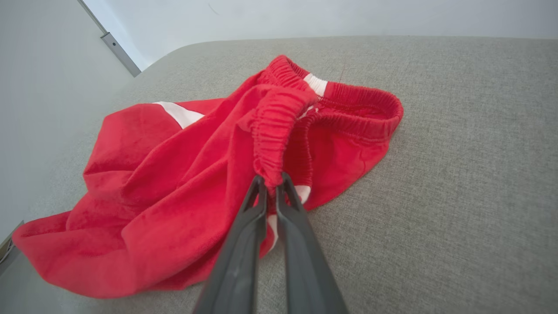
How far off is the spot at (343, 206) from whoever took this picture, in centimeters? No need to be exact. Around 14 centimeters.
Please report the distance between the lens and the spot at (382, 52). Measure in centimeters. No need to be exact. 24 centimeters or so.
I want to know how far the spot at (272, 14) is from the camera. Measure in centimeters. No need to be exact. Looks like 49 centimeters.
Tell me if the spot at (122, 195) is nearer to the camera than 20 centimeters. Yes.
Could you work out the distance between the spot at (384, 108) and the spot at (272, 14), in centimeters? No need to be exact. Approximately 46 centimeters.
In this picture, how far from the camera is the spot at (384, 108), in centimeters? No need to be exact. Roughly 16 centimeters.
